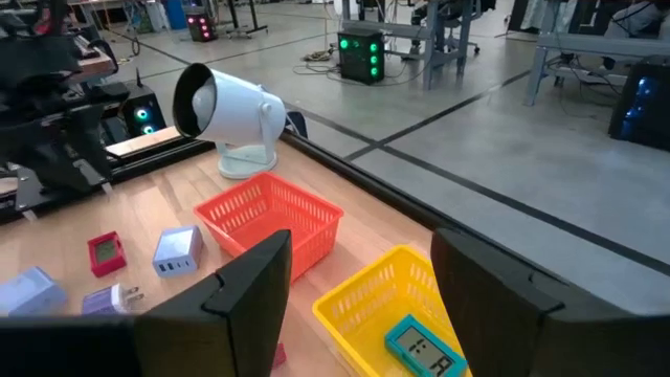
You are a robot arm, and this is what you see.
my fingertips and the small blue-framed display block: how far apart?

~223 millimeters.

